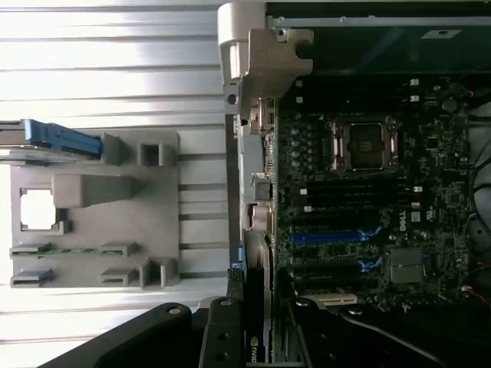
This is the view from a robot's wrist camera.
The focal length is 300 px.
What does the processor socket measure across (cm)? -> 8.5
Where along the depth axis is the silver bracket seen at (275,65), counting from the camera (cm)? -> 11.1
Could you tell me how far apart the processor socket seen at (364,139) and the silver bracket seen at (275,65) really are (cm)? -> 31.4
